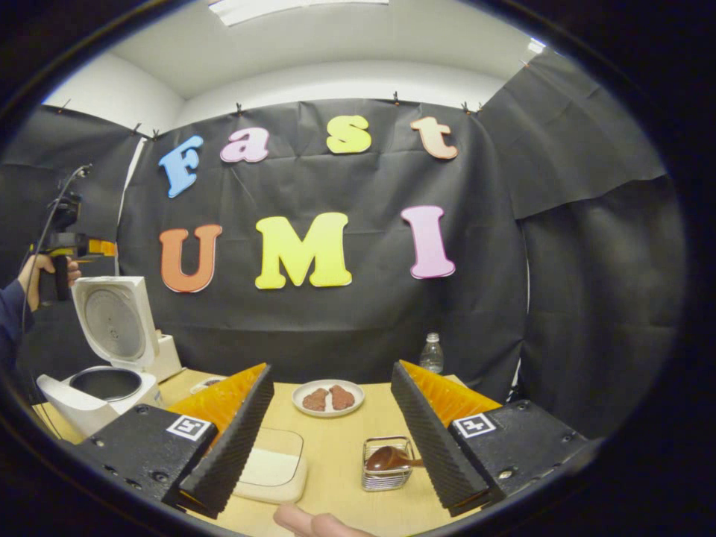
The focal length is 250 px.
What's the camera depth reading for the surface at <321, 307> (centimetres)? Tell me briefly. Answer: Maybe 81.2 cm.
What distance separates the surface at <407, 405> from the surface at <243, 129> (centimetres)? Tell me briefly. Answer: 122.5 cm
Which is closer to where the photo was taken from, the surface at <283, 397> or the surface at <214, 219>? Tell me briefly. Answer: The surface at <283, 397>, I think.
